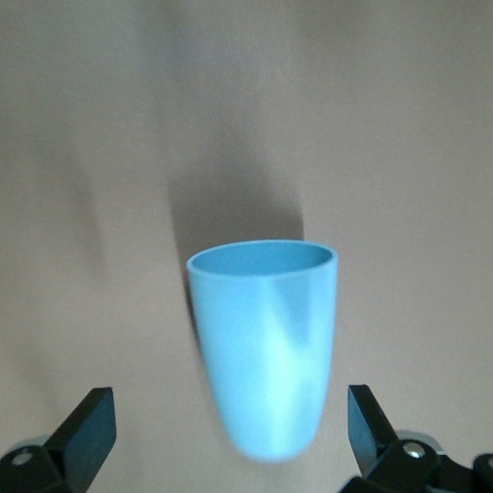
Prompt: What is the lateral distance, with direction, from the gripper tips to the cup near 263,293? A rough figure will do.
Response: Right: 13 mm.

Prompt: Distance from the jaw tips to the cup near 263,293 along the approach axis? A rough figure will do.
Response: 19 mm.

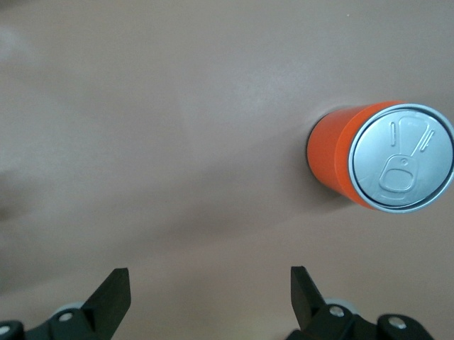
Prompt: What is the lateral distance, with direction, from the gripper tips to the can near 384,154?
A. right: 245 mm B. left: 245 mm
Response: A. right: 245 mm

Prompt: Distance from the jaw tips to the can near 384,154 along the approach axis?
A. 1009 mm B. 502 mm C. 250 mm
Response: C. 250 mm

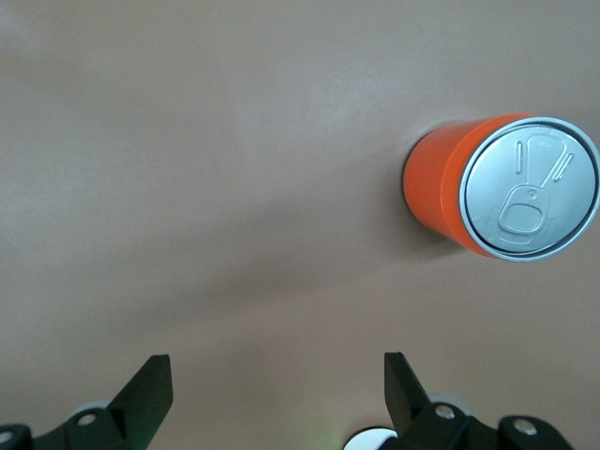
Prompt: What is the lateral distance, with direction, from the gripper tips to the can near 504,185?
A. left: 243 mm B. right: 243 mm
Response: B. right: 243 mm

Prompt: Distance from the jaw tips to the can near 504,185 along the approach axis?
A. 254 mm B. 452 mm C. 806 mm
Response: A. 254 mm

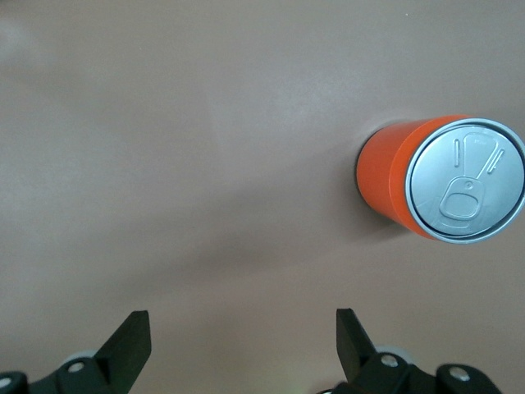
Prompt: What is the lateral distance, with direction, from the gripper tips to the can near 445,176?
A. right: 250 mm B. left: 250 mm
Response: A. right: 250 mm

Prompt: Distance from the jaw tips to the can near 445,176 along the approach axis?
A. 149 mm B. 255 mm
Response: B. 255 mm

